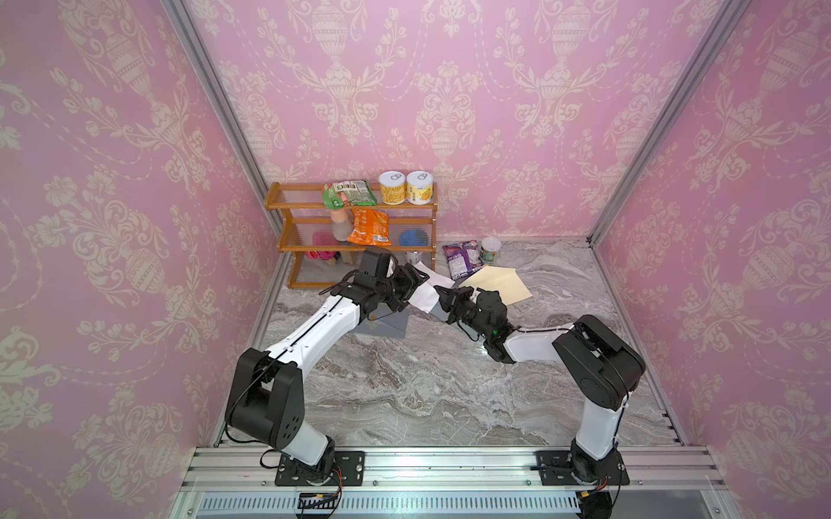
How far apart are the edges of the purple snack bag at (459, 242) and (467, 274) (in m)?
0.133
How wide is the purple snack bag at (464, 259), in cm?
12.6
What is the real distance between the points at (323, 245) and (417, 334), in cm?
42.2
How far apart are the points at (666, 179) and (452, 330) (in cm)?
74.6
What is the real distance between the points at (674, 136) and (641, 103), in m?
0.138
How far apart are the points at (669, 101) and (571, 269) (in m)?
0.543
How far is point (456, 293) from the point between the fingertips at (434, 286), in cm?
10.5
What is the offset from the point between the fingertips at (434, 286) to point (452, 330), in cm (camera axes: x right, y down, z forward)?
5.8, 13.8, 9.3
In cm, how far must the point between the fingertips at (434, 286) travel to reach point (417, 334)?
17.9
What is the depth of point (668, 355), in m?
0.900
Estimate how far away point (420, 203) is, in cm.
91.5
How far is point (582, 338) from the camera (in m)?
0.564
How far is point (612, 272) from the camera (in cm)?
116.7
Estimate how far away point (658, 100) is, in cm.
86.1
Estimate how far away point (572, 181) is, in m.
1.064
